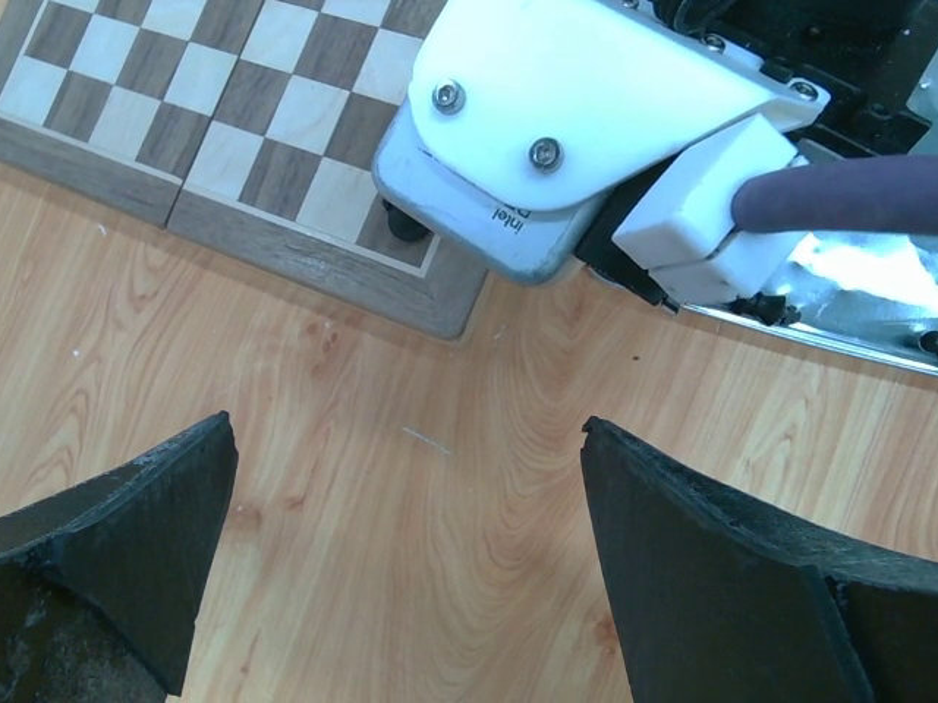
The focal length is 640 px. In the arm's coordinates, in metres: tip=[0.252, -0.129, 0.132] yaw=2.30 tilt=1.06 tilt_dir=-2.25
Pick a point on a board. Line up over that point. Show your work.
Board: at (202, 110)
Spot straight below the gripper: (488, 440)
Gap right in the picture ≈ -0.124 m
Gap up in the picture ≈ 0.148 m
Picture right, in the arm's axes = (cos(yaw), sin(yaw)) = (cos(2.30), sin(2.30)) = (-0.666, 0.746)
Picture up, in the arm's axes = (-sin(yaw), cos(yaw)) = (-0.746, -0.666)
Move = gap right * picture right + gap up * picture up = -0.124 * (-0.666, 0.746) + 0.148 * (-0.746, -0.666) = (-0.028, -0.191) m
Target = tip + move = (0.252, -0.129) + (-0.028, -0.191) = (0.224, -0.320) m
Distance to move = sqrt((-0.028)^2 + (-0.191)^2) = 0.193 m
Lined up before the move (within 0.02 m)? 0.193 >= 0.02, so no
